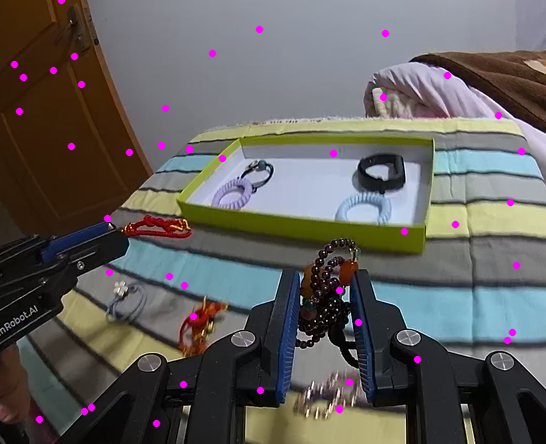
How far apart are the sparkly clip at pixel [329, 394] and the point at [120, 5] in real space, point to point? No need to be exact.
Around 1500 millimetres.

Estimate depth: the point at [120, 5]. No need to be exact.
Depth: 985 millimetres.

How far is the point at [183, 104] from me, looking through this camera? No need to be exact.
The depth is 1320 millimetres.

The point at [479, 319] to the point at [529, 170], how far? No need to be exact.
Around 216 millimetres.

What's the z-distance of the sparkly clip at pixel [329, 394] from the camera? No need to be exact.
The depth is 183 millimetres.

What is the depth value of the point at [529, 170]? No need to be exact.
It's about 264 millimetres away.

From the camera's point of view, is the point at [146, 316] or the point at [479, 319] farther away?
That's the point at [146, 316].

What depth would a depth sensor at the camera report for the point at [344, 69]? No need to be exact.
I'd say 1267 millimetres.

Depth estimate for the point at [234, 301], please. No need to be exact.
269 millimetres, roughly.

